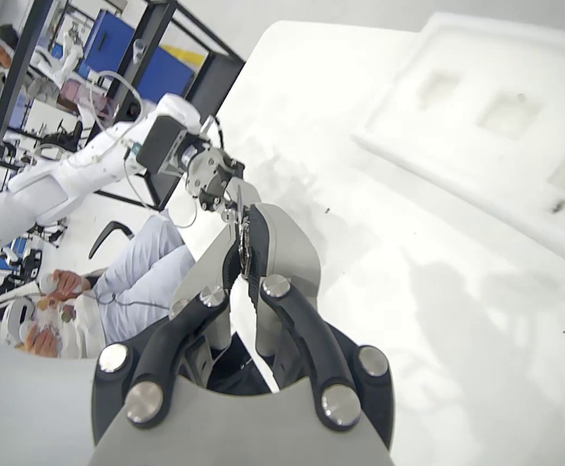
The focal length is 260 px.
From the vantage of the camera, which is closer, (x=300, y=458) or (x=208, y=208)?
(x=300, y=458)

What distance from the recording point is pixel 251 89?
0.64 meters

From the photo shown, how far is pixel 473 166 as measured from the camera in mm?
314

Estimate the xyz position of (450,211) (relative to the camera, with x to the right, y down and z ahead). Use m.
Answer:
(0.214, -0.028, 0.349)

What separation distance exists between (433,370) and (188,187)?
0.41 meters

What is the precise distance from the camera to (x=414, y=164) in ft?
1.14

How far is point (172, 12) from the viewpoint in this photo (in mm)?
786

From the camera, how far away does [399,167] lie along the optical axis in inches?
15.62

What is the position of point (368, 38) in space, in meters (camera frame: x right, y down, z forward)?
(0.154, -0.349, 0.459)

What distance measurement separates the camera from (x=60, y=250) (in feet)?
12.53

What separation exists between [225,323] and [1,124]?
123.4 centimetres

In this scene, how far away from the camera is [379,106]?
389 mm

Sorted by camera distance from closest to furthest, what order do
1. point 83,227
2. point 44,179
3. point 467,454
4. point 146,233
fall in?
point 467,454 → point 44,179 → point 146,233 → point 83,227

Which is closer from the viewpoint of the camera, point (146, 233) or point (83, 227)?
point (146, 233)

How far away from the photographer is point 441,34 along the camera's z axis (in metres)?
0.35

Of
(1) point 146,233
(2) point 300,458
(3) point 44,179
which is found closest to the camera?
(2) point 300,458

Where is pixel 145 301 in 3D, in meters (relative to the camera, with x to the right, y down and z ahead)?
(-0.458, 0.230, 0.830)

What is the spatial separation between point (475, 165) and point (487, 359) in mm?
217

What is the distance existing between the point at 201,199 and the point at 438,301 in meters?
0.34

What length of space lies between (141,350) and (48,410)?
15.93 inches

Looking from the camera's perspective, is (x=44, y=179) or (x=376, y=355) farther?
(x=44, y=179)

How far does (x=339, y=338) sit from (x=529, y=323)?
323 millimetres

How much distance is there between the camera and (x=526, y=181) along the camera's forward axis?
283 millimetres
